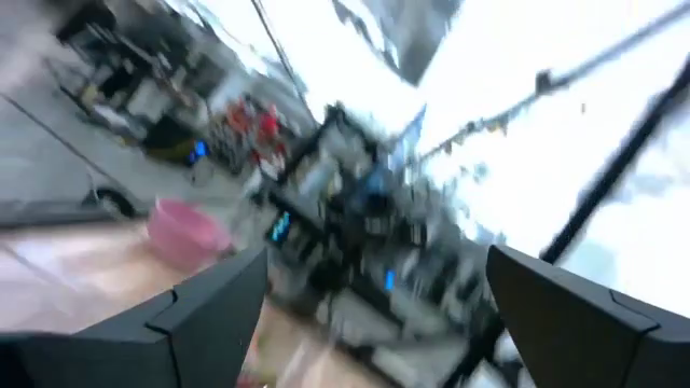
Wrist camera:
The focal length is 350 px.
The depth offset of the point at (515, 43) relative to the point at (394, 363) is 2.260 metres.
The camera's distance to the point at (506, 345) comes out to 0.763 metres.
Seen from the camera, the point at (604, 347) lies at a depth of 0.064 metres.
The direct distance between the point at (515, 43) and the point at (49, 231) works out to 3.553 metres.
